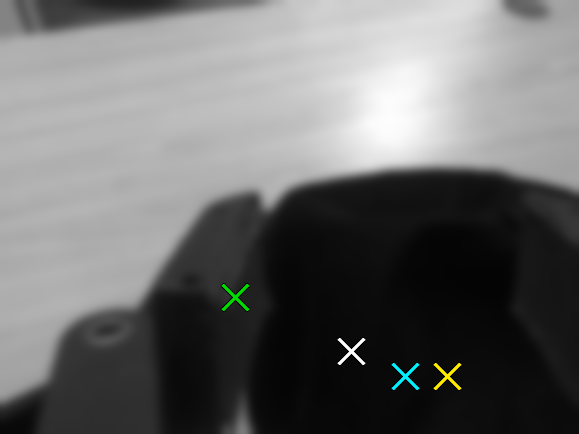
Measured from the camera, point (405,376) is 21 cm away.
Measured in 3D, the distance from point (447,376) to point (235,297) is 16 cm.
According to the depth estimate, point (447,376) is 21 cm from the camera.
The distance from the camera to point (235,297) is 8 cm.
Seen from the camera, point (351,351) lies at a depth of 21 cm.
